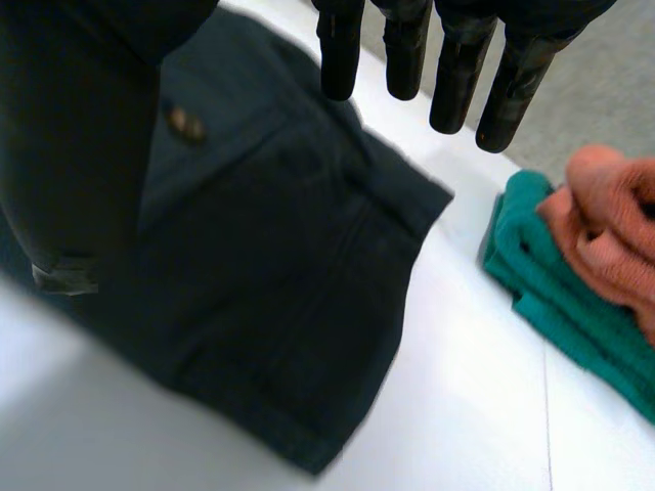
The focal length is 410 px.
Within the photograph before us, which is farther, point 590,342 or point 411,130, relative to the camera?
point 411,130

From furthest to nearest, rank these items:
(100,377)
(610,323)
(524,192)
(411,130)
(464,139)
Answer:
(464,139) → (411,130) → (524,192) → (610,323) → (100,377)

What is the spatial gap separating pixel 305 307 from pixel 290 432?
0.057 m

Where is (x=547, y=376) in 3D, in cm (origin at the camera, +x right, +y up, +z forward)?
(14.0, -8.5, 25.1)

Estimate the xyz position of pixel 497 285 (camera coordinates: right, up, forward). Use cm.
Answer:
(13.0, -3.3, 30.1)

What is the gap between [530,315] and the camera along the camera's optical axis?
282 millimetres

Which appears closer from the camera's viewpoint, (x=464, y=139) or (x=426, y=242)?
(x=426, y=242)

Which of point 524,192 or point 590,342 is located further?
point 524,192

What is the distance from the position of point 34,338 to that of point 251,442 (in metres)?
0.078

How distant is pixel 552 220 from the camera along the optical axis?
268 mm

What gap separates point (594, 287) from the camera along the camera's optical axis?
0.856ft

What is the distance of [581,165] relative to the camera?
0.305 m

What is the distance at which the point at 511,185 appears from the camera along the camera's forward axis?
394 mm

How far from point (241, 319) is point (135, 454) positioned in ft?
0.197

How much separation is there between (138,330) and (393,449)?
10.9cm

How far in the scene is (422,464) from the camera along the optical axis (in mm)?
163

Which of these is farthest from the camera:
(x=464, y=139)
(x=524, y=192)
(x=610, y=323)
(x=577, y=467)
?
(x=464, y=139)

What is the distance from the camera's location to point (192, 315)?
155mm

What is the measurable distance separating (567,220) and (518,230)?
0.100 ft

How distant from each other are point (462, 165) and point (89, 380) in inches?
17.23

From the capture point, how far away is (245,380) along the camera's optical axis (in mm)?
149

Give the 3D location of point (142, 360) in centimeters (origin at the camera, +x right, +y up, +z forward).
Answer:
(-6.2, -4.1, 13.7)

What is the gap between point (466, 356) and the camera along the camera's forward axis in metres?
0.225
